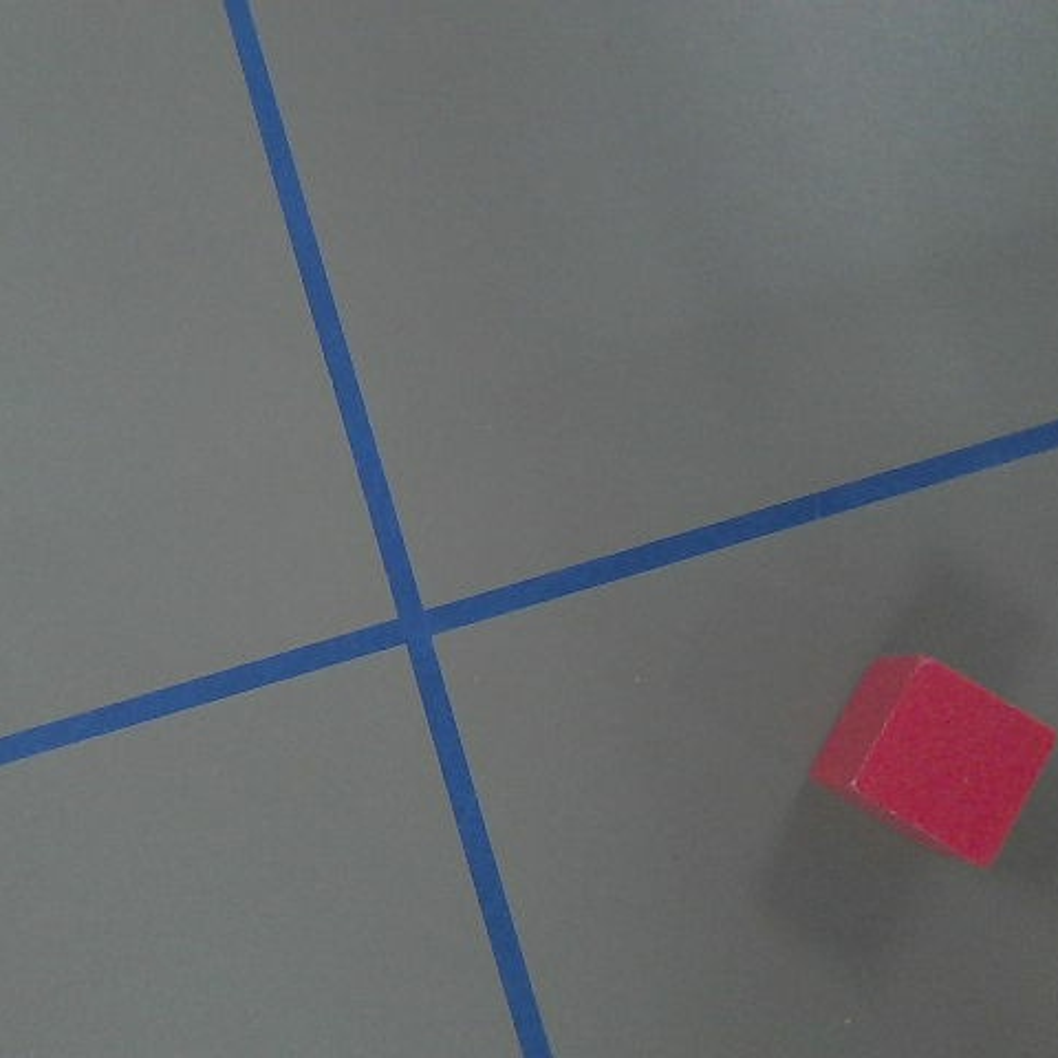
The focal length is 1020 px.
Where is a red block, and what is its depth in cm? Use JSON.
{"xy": [929, 750], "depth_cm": 33.5}
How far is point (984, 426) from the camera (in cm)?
39.5
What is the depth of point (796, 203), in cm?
41.0
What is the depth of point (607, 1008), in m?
0.37
